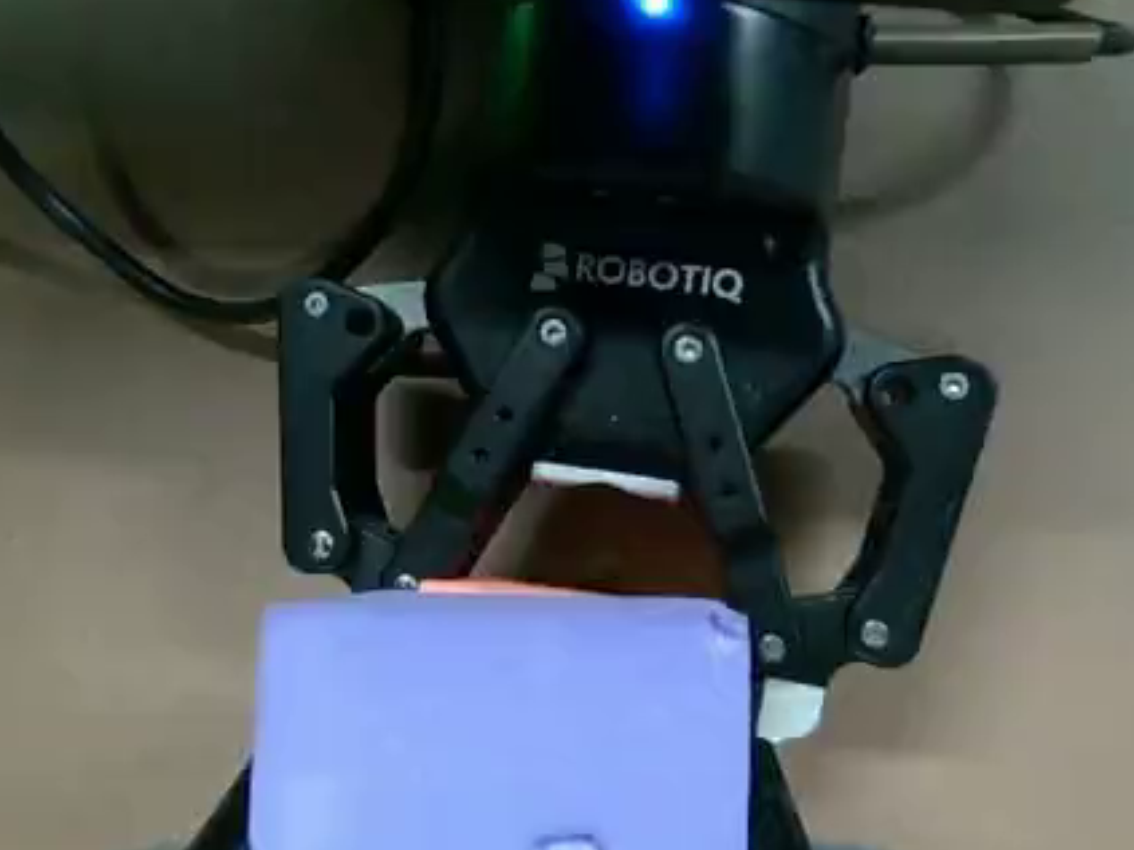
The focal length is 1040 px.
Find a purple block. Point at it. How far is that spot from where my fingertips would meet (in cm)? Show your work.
Where the fingertips would meet: at (523, 773), depth ≈ 15.6 cm
Purple block: at (502, 792), depth ≈ 11.9 cm
Forward = object depth - fingertip depth = 11.9 - 15.6 = -3.7 cm
Right of the fingertips ≈ 0.0 cm
Down from the fingertips ≈ -1.0 cm
Distance = sqrt(forward^2 + right^2 + down^2) = sqrt((-3.7)^2 + 0.0^2 + (-1.0)^2) = 3.8 cm
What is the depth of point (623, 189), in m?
0.172
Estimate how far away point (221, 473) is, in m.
0.266
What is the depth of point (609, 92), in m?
0.163
